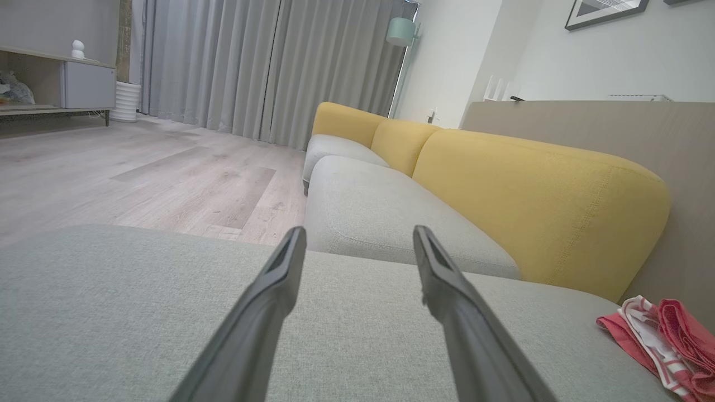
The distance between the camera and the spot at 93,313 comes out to 22 cm.
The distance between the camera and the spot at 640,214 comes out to 66 cm.
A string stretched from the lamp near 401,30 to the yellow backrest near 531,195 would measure 271 cm.
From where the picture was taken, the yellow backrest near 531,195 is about 81 cm away.
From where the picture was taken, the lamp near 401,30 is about 280 cm away.
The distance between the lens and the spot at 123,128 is 226 cm.
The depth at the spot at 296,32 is 307 cm.
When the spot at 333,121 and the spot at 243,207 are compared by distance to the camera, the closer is the spot at 243,207.
